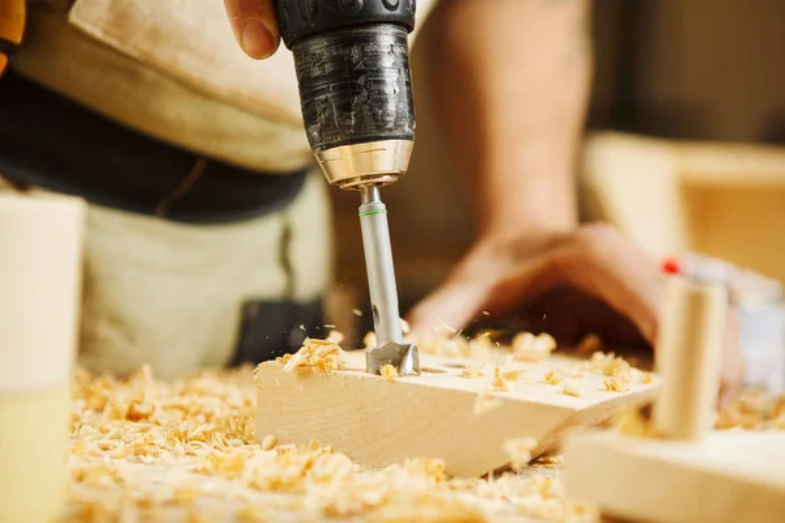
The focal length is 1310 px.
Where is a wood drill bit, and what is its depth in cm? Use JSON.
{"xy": [383, 289], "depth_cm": 61.2}
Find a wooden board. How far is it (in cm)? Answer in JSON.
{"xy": [433, 411], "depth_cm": 58.1}
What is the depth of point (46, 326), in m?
0.480
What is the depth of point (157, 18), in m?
0.755
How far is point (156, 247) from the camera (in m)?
0.906
